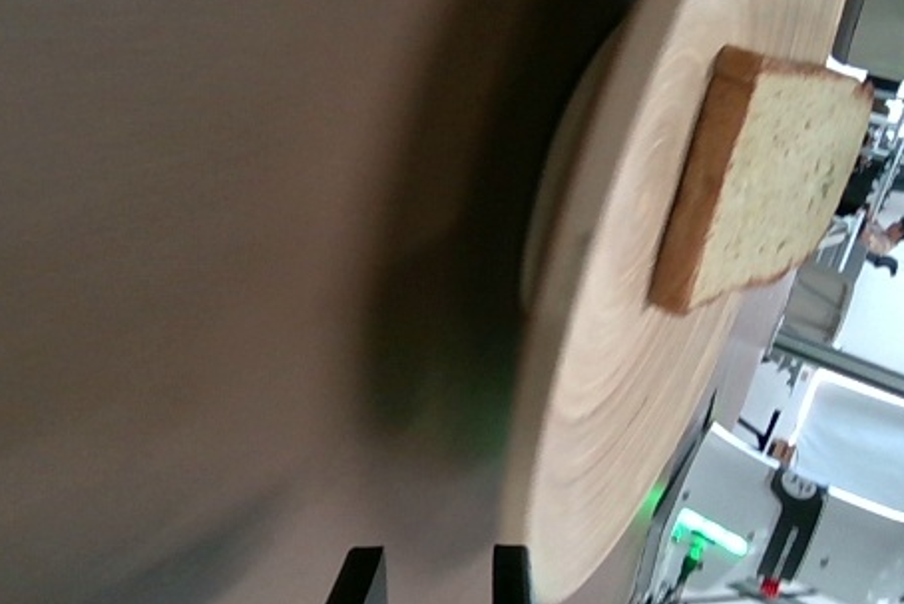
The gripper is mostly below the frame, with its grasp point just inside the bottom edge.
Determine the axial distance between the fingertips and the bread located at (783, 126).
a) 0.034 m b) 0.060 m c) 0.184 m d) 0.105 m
d) 0.105 m

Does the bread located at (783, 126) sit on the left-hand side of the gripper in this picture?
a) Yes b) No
b) No

